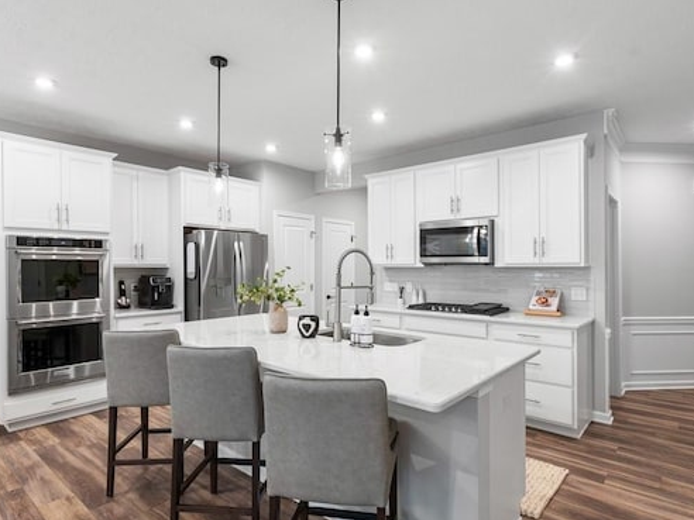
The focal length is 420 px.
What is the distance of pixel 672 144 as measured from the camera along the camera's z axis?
4.64 m

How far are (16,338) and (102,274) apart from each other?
2.75ft

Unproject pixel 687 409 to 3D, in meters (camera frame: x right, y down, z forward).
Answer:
(3.23, 1.42, 3.96)

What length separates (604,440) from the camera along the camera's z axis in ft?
10.7

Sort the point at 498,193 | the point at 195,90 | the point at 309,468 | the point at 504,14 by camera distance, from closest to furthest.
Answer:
the point at 309,468 < the point at 504,14 < the point at 195,90 < the point at 498,193

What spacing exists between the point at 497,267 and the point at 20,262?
419 cm

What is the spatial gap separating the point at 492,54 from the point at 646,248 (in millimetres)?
3387

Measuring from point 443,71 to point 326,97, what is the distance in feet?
3.12

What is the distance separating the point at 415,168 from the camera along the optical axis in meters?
4.49

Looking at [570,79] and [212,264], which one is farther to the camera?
[212,264]

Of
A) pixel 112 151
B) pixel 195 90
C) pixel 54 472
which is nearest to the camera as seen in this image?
pixel 54 472

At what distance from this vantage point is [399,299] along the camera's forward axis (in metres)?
4.78

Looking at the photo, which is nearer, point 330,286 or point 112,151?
point 112,151

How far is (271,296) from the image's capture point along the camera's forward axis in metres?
2.59

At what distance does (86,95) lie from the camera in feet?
10.8

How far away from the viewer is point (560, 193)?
11.8 ft

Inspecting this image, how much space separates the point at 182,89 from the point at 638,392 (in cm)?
534

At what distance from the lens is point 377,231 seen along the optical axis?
4.83m

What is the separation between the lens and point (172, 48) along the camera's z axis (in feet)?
8.58

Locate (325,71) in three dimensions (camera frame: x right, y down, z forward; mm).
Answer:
(-151, -1297, 2930)

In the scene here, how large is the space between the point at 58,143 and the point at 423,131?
345cm

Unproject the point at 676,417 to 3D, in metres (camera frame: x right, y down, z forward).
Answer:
(2.96, 1.42, 3.74)

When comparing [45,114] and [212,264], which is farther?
[212,264]
